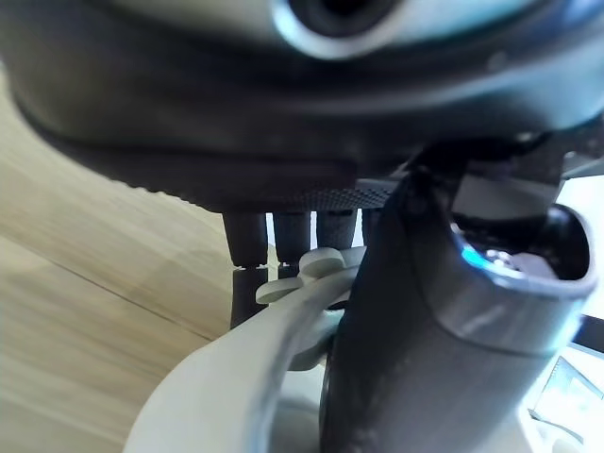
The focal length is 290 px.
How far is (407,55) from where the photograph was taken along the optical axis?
1.61 inches

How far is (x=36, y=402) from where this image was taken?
11.0 centimetres

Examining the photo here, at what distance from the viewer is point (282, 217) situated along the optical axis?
0.12m

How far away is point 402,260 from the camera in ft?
0.18

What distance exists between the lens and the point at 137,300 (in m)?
0.17

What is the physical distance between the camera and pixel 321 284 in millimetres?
97

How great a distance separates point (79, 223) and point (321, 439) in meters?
0.16

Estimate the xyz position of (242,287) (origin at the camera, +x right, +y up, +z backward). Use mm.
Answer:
(-36, -24, -140)

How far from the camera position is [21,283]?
0.14 meters

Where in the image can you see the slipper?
(236, 386)

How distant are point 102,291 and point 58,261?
0.03 m

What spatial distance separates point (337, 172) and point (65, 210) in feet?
0.54

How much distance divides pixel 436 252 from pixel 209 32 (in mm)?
48

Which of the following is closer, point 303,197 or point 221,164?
point 221,164

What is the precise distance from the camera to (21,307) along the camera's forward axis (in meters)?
0.13

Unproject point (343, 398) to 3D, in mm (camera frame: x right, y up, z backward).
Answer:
(7, -39, -69)

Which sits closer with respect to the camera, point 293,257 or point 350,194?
point 350,194

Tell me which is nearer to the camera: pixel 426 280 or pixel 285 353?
pixel 426 280
